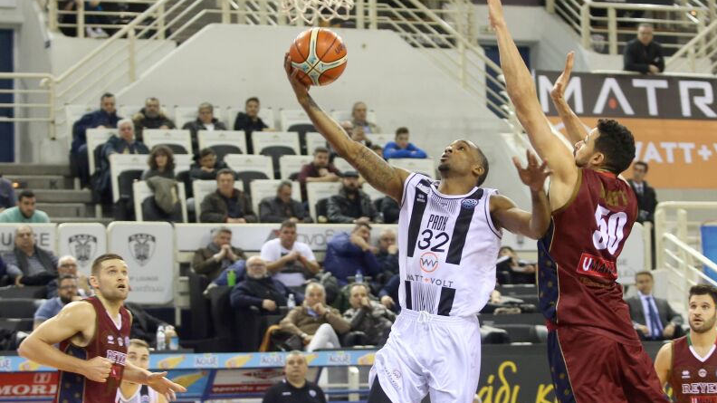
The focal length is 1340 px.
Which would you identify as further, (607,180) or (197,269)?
(197,269)

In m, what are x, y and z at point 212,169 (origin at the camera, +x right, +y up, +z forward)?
(-1.83, 0.40, 16.84)

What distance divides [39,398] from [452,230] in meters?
5.64

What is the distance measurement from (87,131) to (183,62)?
8.62 ft

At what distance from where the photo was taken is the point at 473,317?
7.59 metres

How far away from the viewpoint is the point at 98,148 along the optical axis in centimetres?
1760

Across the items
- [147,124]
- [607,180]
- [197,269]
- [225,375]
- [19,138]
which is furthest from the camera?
[19,138]

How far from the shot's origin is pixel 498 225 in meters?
7.60

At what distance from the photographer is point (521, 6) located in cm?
2419

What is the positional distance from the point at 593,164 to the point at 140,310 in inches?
304

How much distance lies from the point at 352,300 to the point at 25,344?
6.55m

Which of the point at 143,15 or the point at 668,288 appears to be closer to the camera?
the point at 668,288

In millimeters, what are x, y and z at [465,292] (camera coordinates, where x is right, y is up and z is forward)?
(602, -513, 7491)

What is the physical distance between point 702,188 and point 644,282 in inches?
211

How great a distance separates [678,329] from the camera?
14273mm

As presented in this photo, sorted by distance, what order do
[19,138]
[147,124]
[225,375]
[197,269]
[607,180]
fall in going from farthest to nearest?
[19,138], [147,124], [197,269], [225,375], [607,180]

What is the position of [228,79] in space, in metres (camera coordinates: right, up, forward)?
(-1.94, 1.82, 20.10)

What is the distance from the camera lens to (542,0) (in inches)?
966

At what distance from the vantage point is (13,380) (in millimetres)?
11630

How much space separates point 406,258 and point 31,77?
12.4 m

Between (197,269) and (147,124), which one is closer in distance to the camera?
(197,269)

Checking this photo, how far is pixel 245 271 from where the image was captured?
14.3 metres

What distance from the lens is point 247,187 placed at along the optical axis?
56.3 feet
